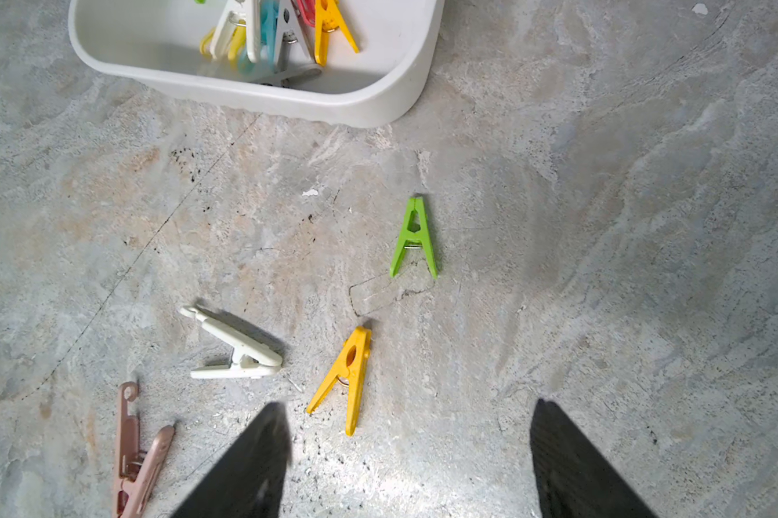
tool tip to the green clothespin @ column 416, row 238 along axis:
0.145 metres
the green clothespin @ column 416, row 238 lateral offset from jaws:
0.008 metres to the right
